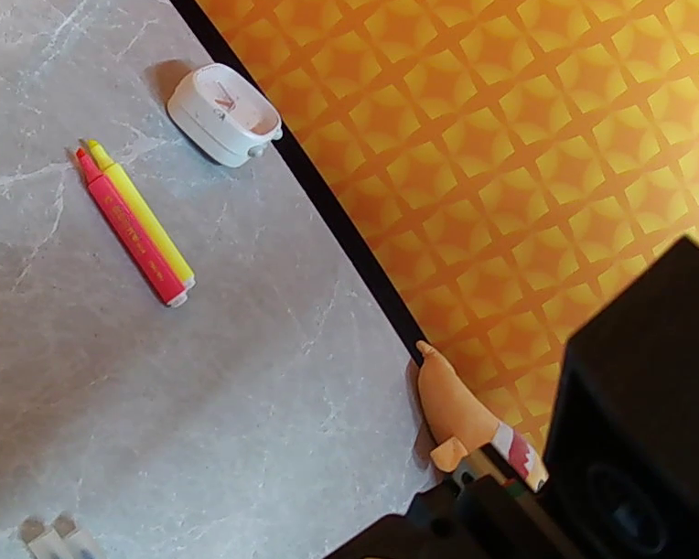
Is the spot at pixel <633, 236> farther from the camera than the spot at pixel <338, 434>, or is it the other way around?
The spot at pixel <633, 236>.
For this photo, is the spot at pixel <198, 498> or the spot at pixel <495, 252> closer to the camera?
The spot at pixel <198, 498>.
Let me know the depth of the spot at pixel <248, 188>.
0.540 meters.
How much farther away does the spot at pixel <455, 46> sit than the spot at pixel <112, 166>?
0.244 meters.
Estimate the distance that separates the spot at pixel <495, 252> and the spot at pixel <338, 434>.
0.315 meters.
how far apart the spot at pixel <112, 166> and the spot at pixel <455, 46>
0.405 meters.
